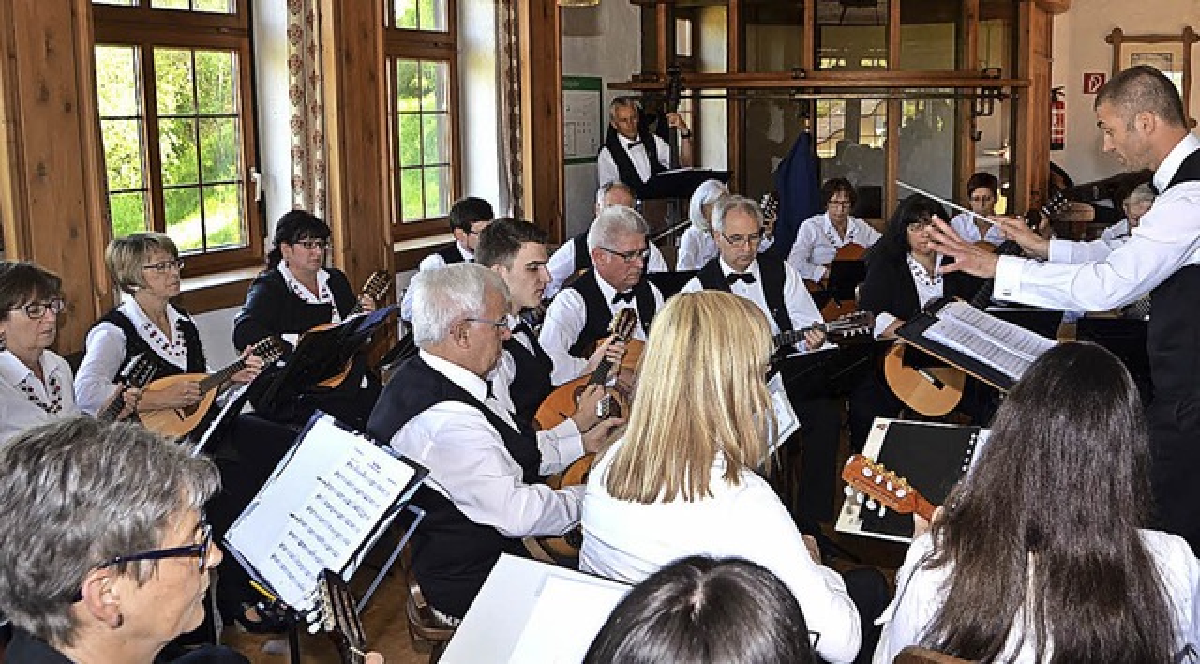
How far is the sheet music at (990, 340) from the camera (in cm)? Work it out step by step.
Endpoints: (935, 313), (1038, 357)
Actual span ≈ 33.3 cm
Span in pixels = √((1038 − 935)² + (357 − 313)²) = 112 px
Focal length ≈ 1280 px
Depth = focal length × actual span / span in pixels = 1280 × 33.3 / 112 = 380.6 cm
